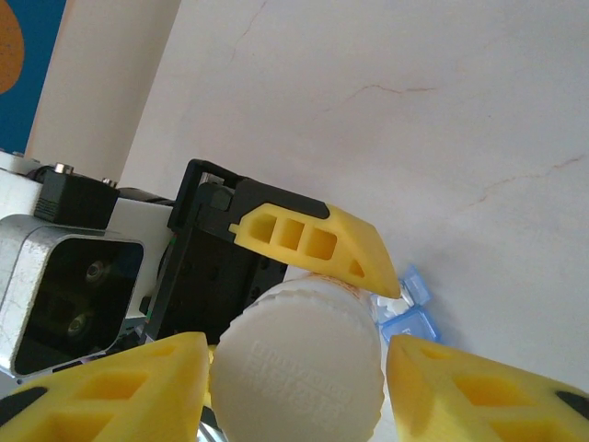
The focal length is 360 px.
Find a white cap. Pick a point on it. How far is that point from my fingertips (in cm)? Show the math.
Where the fingertips would meet: at (297, 350), depth ≈ 9.4 cm
White cap: at (297, 375), depth ≈ 8.3 cm
Forward = object depth - fingertip depth = 8.3 - 9.4 = -1.1 cm
Right of the fingertips ≈ 0.0 cm
Down from the fingertips ≈ 0.2 cm
Total distance = √(forward² + right² + down²) = √((-1.1)² + 0.0² + 0.2²) = 1.1 cm
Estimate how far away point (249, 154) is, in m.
0.45
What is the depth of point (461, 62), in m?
0.31
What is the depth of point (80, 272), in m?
0.11
